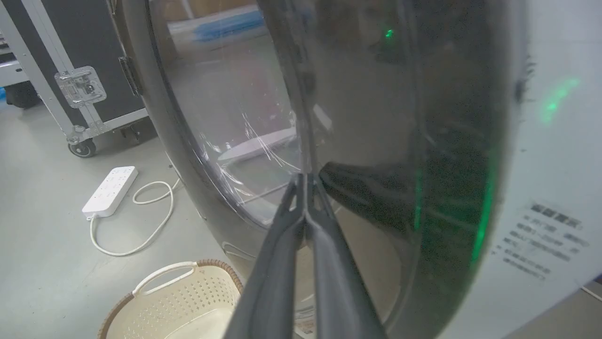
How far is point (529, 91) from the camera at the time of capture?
9.6cm

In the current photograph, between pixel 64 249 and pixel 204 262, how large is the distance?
1.816 ft

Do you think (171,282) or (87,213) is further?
(87,213)

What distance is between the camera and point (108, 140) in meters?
1.14

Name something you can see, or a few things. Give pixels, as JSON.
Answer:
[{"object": "door", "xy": [225, 117]}]

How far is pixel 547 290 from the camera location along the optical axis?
12.3 centimetres

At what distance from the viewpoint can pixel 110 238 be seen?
2.221 feet

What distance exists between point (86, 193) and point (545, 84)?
118.2 cm

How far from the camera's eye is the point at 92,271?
1.950 ft

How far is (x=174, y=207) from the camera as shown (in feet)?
2.54

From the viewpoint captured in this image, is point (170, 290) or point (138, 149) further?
point (138, 149)

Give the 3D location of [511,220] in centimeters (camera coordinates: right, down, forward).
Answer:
(11.7, 2.9, 12.2)

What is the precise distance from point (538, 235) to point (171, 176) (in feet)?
3.31

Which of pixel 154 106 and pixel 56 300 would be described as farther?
pixel 56 300

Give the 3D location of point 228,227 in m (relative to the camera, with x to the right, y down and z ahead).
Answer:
(-0.106, 0.088, 0.342)

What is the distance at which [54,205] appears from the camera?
79.0cm

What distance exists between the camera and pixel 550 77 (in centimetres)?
8.8

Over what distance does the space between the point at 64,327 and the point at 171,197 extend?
1.388ft
